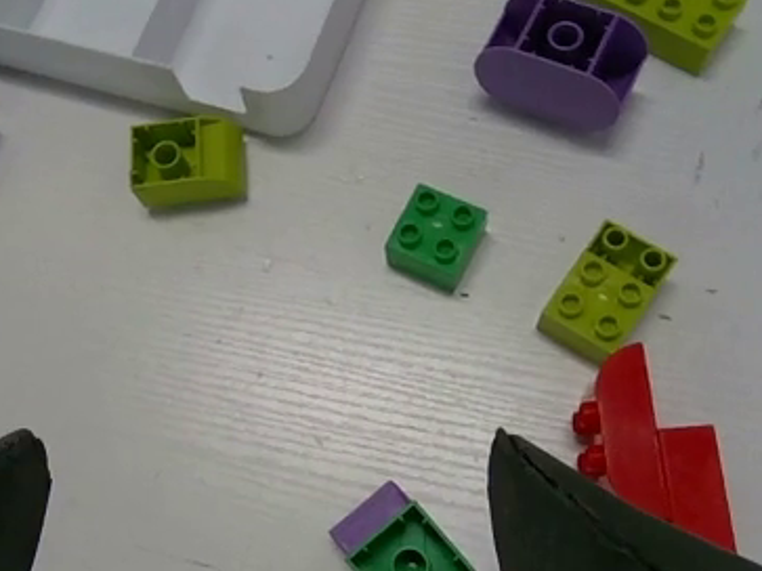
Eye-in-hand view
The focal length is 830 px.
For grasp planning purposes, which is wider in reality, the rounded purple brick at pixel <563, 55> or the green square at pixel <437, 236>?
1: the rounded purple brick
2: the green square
1
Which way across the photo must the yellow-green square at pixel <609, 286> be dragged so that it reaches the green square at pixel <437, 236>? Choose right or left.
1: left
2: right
1
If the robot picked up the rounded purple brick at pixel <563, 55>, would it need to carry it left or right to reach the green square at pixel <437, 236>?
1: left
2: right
1
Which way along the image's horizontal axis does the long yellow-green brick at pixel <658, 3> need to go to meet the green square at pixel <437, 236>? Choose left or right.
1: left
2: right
1
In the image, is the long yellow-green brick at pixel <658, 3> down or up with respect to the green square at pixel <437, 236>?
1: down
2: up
2
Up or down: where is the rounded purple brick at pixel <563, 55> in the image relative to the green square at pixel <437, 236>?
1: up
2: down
1
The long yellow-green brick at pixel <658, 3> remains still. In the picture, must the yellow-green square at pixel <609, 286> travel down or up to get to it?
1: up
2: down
1
